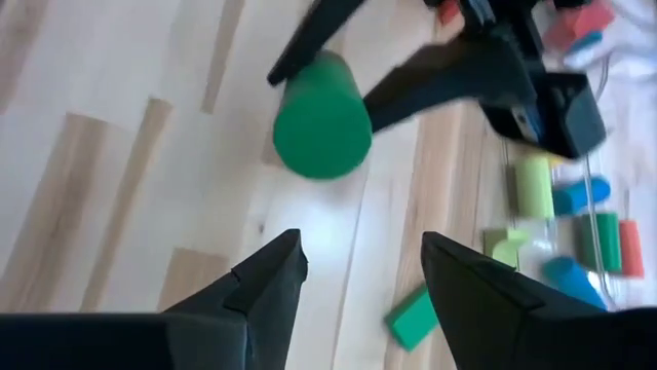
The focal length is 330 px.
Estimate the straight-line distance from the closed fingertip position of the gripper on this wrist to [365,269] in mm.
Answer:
174

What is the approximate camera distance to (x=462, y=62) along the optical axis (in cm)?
12.1

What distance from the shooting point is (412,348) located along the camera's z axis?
0.26 meters

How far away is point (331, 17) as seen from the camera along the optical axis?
11.3 centimetres

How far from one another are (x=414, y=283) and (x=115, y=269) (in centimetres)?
22.6

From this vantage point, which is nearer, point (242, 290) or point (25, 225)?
point (242, 290)

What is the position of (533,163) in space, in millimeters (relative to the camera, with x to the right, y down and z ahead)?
(194, -22, 323)

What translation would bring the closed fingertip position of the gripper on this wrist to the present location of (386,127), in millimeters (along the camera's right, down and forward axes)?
(10, -42, 23)

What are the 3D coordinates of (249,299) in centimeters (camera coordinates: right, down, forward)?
(-1.6, 2.1, 6.2)

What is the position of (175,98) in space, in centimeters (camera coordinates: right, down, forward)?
(-11.7, -6.4, 24.2)

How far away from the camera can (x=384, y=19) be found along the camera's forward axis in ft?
1.04

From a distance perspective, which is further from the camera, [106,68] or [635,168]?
[635,168]

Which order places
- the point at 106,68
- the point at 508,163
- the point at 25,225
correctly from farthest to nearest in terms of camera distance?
the point at 508,163
the point at 106,68
the point at 25,225

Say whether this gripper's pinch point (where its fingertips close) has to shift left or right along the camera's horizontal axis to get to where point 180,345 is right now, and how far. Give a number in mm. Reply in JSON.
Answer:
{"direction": "left", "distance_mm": 27}

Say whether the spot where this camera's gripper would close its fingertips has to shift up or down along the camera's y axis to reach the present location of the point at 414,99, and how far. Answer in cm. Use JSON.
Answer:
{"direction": "up", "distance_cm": 5.2}

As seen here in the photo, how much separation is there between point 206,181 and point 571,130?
21.8cm

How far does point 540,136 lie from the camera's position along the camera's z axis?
0.15 meters

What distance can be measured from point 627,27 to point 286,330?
2.033 ft

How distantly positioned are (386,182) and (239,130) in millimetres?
130

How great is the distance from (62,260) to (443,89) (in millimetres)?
240

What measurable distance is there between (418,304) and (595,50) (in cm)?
41.5

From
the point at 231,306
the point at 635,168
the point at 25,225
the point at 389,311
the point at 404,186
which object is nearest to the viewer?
the point at 231,306

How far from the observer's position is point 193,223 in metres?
0.23

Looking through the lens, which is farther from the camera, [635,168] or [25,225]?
[635,168]

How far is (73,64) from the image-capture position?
0.22 m

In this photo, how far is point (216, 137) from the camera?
248 millimetres

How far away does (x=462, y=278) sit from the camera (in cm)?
7.9
